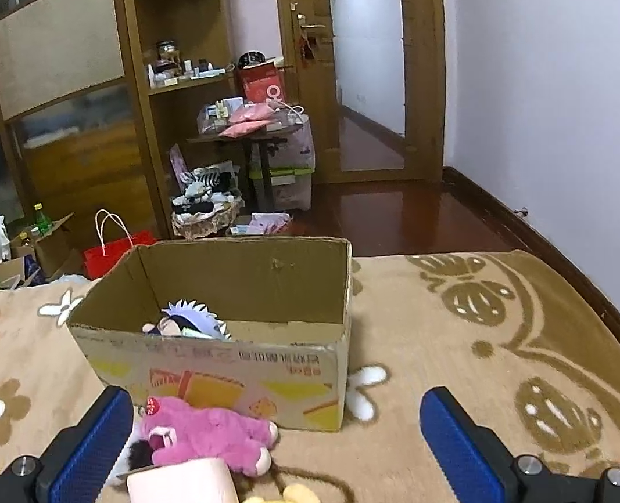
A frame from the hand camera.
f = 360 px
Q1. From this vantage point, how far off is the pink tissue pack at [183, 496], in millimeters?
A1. 184 mm

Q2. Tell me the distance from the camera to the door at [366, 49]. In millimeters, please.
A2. 1748 mm

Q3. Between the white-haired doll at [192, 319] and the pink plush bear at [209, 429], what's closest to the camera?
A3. the pink plush bear

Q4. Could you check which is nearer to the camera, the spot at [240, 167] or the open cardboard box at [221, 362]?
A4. the open cardboard box at [221, 362]

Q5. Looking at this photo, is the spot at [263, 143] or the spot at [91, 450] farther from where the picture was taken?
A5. the spot at [263, 143]

